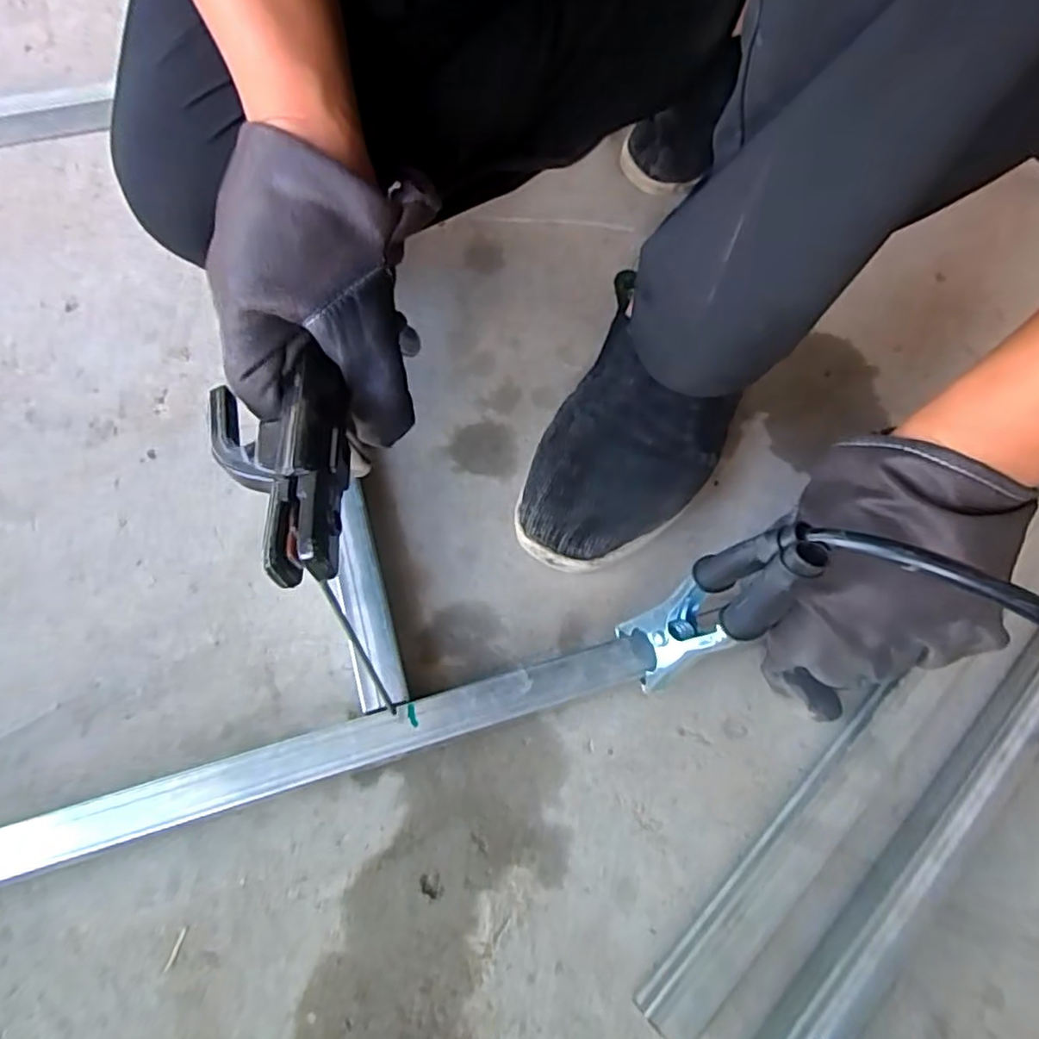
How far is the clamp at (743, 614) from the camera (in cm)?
30.1
